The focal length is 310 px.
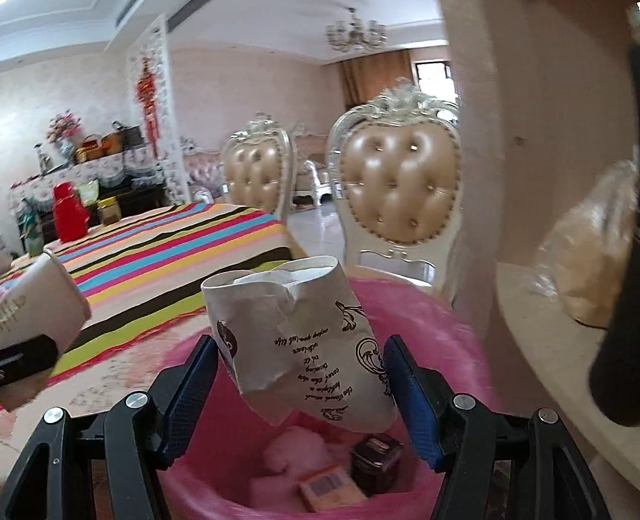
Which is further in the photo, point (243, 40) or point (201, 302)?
point (243, 40)

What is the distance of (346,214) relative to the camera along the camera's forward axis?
3.451 feet

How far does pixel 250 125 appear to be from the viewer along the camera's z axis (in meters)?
1.45

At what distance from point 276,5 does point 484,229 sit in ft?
12.44

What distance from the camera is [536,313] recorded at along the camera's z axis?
20.9 cm

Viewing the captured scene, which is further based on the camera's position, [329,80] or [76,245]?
[329,80]

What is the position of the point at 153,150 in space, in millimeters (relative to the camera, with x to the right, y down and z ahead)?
(-1653, -1117, 2593)

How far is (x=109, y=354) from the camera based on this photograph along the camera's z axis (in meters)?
0.25

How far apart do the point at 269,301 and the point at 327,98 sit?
6058mm

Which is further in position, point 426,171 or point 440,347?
point 426,171

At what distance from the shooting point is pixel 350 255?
1.10m

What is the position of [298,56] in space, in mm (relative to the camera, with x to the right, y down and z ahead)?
(-310, -3417, 4286)

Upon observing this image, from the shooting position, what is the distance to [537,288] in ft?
0.75

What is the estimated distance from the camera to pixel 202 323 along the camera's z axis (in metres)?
0.30

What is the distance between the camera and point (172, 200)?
2.72 meters

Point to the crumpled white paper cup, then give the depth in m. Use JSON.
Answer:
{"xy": [299, 339], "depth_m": 0.085}

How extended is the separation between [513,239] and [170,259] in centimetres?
54.4

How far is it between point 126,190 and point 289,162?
2.12m
